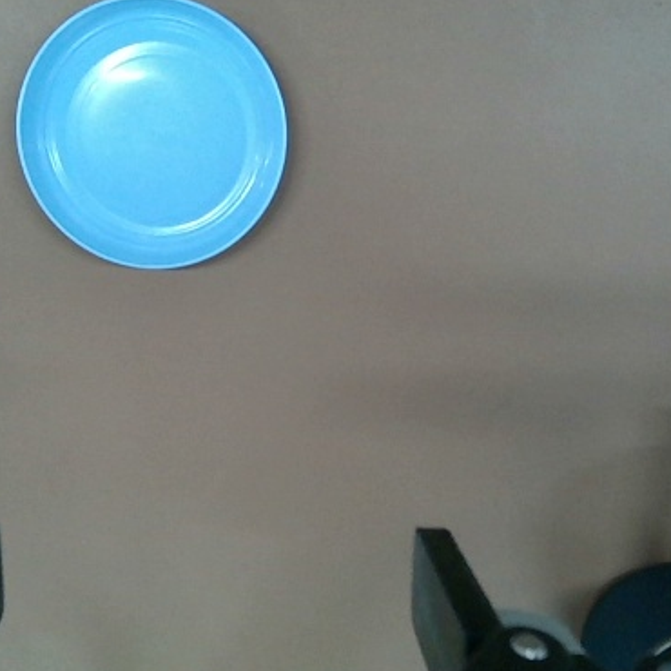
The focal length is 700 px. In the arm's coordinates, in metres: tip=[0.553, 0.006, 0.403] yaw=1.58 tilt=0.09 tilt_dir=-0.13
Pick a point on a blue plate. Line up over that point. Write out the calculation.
Blue plate: pixel (153, 124)
Spot straight below the gripper: (248, 260)
Error right in the picture ≈ -0.071 m
Error up in the picture ≈ 0.106 m
Picture right, in the arm's axes = (cos(yaw), sin(yaw)) = (cos(1.58), sin(1.58)) = (-0.009, 1.000)
Picture up, in the arm's axes = (-sin(yaw), cos(yaw)) = (-1.000, -0.009)
Move = error right × picture right + error up × picture up = -0.071 × (-0.009, 1.000) + 0.106 × (-1.000, -0.009) = (-0.105, -0.072) m
Goal = tip + move = (0.553, 0.006) + (-0.105, -0.072) = (0.448, -0.066) m
Length of the move = √((-0.105)² + (-0.072)²) = 0.127 m
Lined up before the move (within 0.02 m)? 0.127 ≥ 0.02, so no
